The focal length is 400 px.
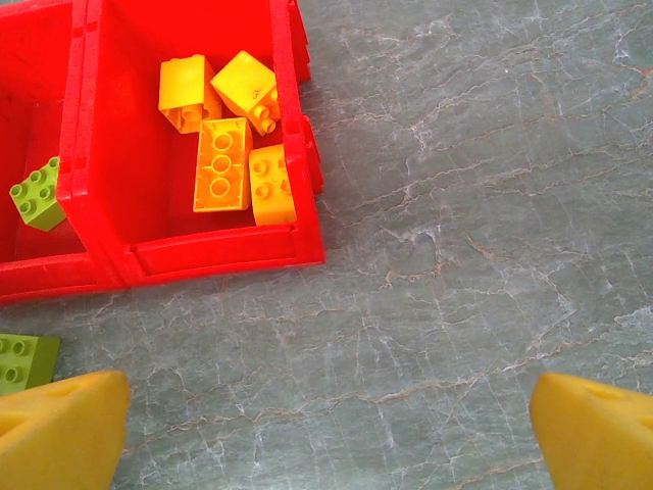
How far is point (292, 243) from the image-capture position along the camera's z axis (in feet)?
0.718

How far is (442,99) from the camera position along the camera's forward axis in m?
0.272

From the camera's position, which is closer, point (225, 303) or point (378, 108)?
point (225, 303)

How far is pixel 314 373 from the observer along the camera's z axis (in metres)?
0.238

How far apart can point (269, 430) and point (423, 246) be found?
0.472 feet

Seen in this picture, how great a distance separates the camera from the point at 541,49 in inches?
10.67

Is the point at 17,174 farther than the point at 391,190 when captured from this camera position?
Yes

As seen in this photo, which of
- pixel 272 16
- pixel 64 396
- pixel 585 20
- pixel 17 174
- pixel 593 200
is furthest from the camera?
pixel 17 174

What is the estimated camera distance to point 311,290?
0.252m

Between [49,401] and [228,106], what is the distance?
249 mm

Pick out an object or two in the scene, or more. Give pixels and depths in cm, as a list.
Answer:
- red tray (204, 257): 22.5 cm

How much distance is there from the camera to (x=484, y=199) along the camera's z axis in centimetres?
25.0

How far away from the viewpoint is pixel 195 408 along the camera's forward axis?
24.4cm

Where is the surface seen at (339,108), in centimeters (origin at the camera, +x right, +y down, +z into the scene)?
(0.6, -9.4, 28.2)

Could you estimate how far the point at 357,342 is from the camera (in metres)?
0.239

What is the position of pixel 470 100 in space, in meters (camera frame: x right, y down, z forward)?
(0.095, -0.096, 0.269)

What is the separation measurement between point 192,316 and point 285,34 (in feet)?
0.586

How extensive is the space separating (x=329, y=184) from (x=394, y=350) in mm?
115
